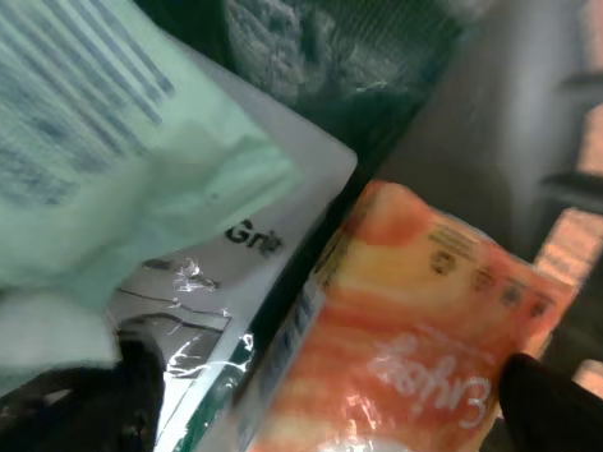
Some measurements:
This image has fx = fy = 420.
Input: Which way is the orange packet located at column 429, row 345 from the gripper, left or right?
Output: right
Input: In the wrist camera image, what side-to-side and up-down translation aligns the tool tip with the white packet located at column 236, row 256? In millimetres, please. Leave out the unit. Use signs: + is left and down.
Output: (+18, -29)
Input: How far away from the viewer does the orange packet located at column 429, row 345 sit? In millimetres, please. Leave out the unit.
Output: 85
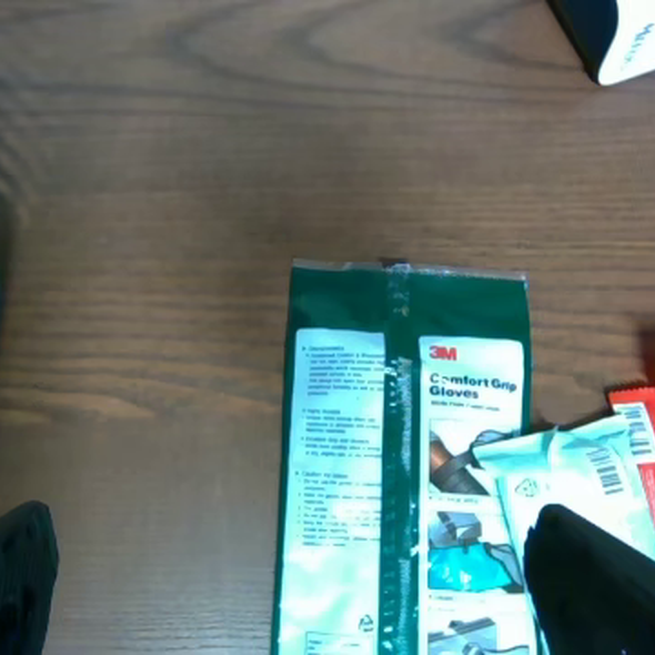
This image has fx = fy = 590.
Input: Which way is the green packet located at column 401, row 453 from the gripper, left or right?
Output: right
Input: How far away from the viewer does the green packet located at column 401, row 453 sit? In millimetres, please. Leave out the unit.
Output: 317
